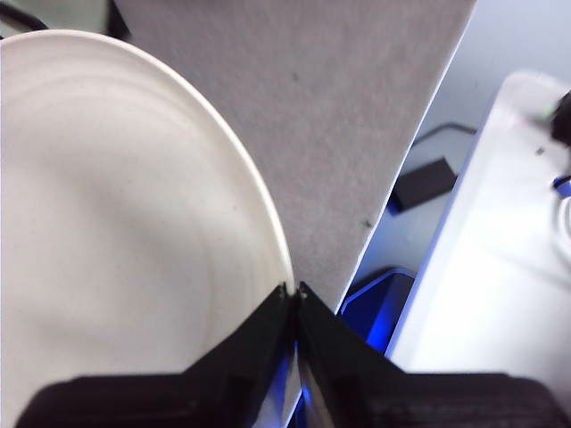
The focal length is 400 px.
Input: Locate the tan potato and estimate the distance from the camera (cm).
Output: Not in the image
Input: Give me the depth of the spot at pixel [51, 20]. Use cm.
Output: 32.8
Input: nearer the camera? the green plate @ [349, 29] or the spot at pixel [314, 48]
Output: Green plate not found
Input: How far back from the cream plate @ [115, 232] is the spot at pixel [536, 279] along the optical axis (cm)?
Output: 17.3
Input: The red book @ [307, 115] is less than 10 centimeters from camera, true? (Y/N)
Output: No red book in view
